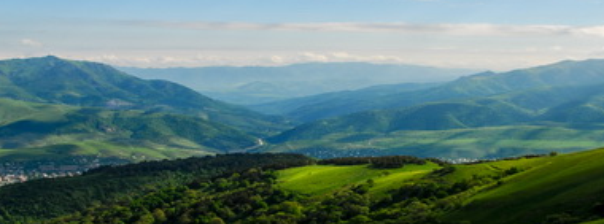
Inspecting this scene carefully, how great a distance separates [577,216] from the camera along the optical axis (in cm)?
6305

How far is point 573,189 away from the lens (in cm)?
7537

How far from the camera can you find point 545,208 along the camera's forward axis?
70.5 m

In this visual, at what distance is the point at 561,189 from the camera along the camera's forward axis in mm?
77389

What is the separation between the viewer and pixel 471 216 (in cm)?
7690
